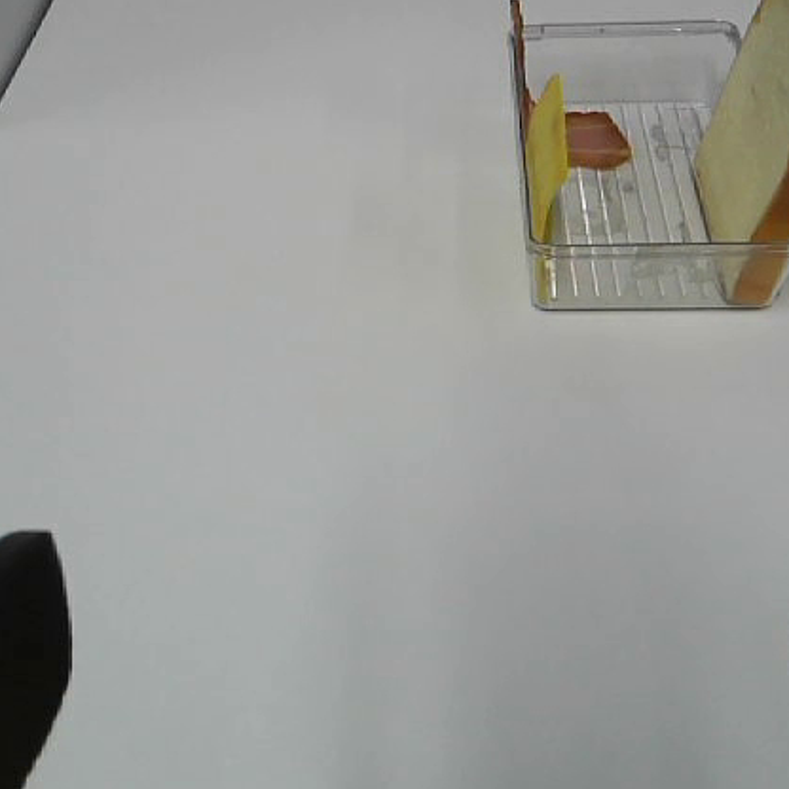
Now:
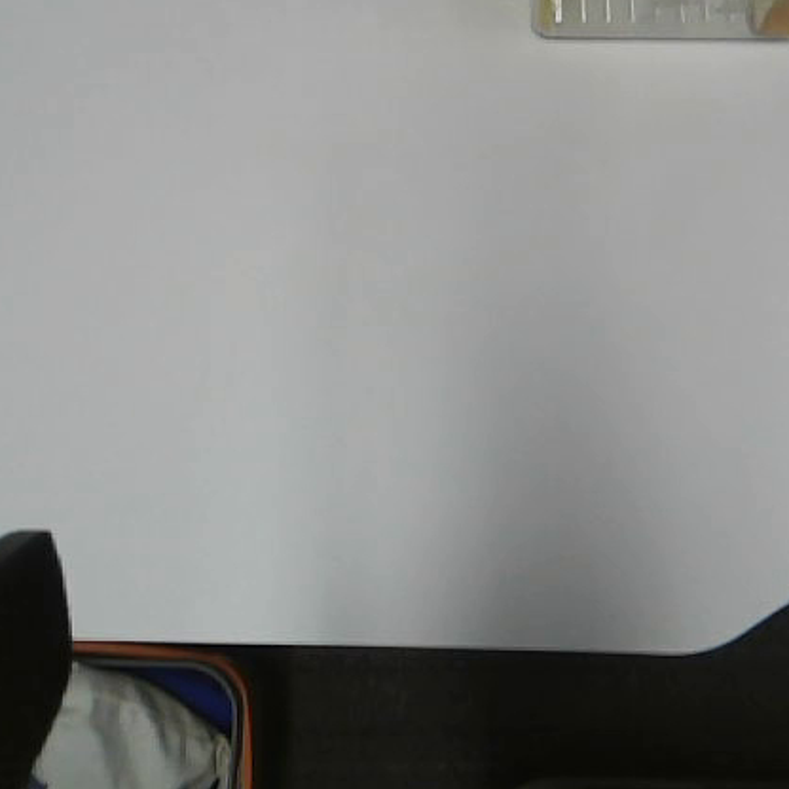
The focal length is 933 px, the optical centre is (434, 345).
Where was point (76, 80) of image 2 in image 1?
[134, 350]
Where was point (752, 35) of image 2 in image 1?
[725, 304]
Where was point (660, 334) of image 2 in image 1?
[674, 555]
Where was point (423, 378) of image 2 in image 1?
[441, 598]
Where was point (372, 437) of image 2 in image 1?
[389, 657]
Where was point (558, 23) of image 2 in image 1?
[554, 297]
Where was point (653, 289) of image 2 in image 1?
[662, 513]
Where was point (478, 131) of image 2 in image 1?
[488, 382]
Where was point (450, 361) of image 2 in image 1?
[467, 582]
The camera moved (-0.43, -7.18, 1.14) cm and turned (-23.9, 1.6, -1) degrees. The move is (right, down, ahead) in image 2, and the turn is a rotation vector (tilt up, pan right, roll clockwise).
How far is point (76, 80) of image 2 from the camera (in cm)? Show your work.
Same point in image 1: (134, 350)
Lens distortion: small
Without the rotation = (134, 350) rotated by (23.9, -1.6, 1) degrees = (79, -71)
Disparity in y = -71 - 80 = -151 px
Pixels from centre = -71 - 345 = -416 px
Depth = (focal length * move down - pixels from centre * move ahead) / disparity = (933 * (-7.18) - (-416) * 1.14) / (-151) = (-6698.94 - (-474.24)) / (-151) = -6224.7 / (-151) = 41.2 cm
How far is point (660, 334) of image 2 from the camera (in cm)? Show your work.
Same point in image 1: (674, 555)
Lens distortion: small
Without the rotation = (674, 555) rotated by (23.9, -1.6, 1) degrees = (644, 164)
Disparity in y = 164 - 334 = -170 px
Pixels from centre = 164 - 345 = -181 px
Depth = (focal length * move down - pixels from centre * move ahead) / disparity = (933 * (-7.18) - (-181) * 1.14) / (-170) = (-6698.94 - (-206.34)) / (-170) = -6492.6 / (-170) = 38.2 cm
